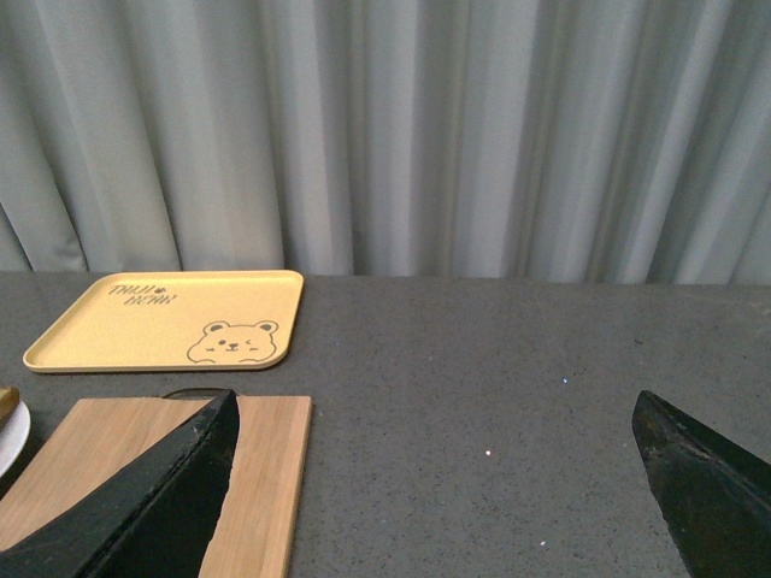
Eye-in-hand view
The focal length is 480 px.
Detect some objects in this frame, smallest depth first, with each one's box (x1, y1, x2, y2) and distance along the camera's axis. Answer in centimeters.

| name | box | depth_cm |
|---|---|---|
| wooden cutting board | [0, 396, 312, 578] | 35.6 |
| white plate | [0, 401, 31, 477] | 45.2 |
| yellow bear tray | [24, 271, 304, 373] | 64.7 |
| gray curtain | [0, 0, 771, 283] | 65.9 |

